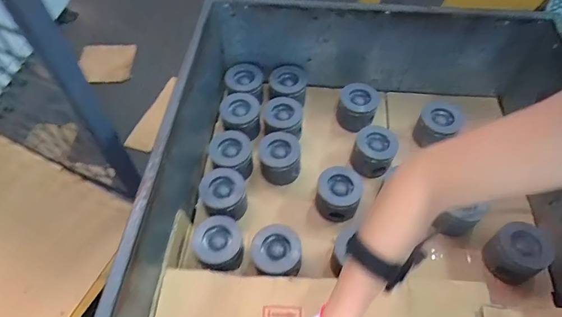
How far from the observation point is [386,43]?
861 mm

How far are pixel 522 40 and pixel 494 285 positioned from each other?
0.530m

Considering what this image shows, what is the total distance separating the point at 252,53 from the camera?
0.943m

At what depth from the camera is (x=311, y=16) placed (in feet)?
2.668

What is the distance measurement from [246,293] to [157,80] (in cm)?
130.9

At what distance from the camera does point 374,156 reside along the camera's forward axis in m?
0.802

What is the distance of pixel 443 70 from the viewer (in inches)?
36.83

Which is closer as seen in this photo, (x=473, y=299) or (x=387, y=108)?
(x=473, y=299)

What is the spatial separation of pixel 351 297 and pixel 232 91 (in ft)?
2.033

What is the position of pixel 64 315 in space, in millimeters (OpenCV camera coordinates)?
(-545, 394, 958)

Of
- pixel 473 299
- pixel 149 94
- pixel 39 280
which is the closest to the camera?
pixel 473 299

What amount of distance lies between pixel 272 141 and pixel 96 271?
24.43 inches

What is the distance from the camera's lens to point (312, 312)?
1.989 feet

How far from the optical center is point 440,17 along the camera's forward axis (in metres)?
0.783

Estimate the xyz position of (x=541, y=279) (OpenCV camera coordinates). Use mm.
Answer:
(487, 225, 710)

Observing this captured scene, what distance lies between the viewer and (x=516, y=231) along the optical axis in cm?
69.6

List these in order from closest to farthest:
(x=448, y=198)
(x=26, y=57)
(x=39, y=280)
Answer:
1. (x=448, y=198)
2. (x=26, y=57)
3. (x=39, y=280)

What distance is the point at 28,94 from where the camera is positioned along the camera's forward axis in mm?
825

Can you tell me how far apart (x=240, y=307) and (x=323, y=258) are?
8.21 inches

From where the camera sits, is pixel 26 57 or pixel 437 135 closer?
pixel 26 57

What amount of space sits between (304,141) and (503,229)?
0.446 metres

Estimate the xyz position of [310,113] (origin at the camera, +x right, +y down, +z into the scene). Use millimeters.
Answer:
(71, -108, 916)

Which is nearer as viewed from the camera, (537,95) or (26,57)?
(26,57)
